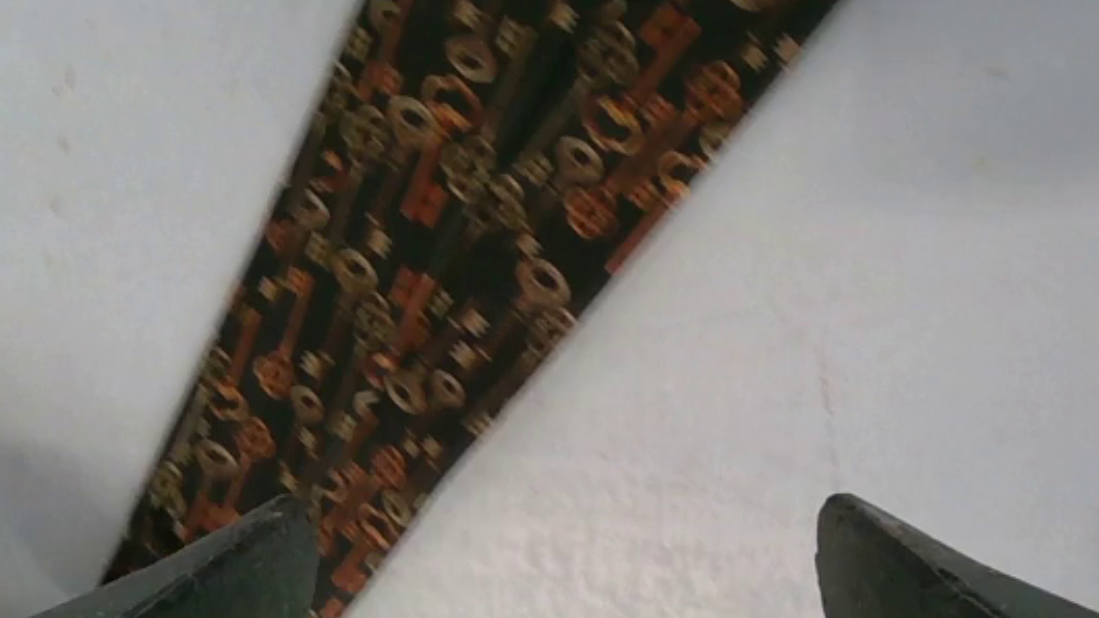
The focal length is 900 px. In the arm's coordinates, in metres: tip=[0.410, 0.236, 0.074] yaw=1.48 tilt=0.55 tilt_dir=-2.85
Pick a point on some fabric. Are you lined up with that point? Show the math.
Fabric: at (573, 40)
Where the gripper would land: (625, 384)
Error right in the image ≈ -0.009 m
Error up in the image ≈ 0.075 m
Image right, in the arm's axes = (cos(yaw), sin(yaw)) = (cos(1.48), sin(1.48)) = (0.091, 0.996)
Image up, in the arm's axes = (-sin(yaw), cos(yaw)) = (-0.996, 0.091)
Move = error right * image right + error up * image up = -0.009 * (0.091, 0.996) + 0.075 * (-0.996, 0.091) = (-0.076, -0.002) m
Goal = tip + move = (0.410, 0.236) + (-0.076, -0.002) = (0.334, 0.234) m
Distance to move = sqrt((-0.076)^2 + (-0.002)^2) = 0.076 m
Lined up (within 0.02 m)? 0.076 >= 0.02, so no
